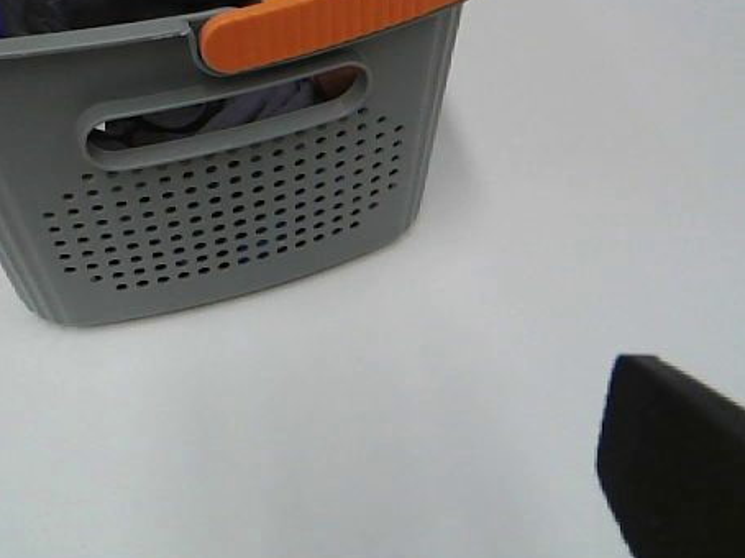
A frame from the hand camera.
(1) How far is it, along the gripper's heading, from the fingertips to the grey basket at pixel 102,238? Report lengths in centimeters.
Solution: 23.8
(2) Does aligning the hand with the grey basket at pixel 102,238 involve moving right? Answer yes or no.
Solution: No.
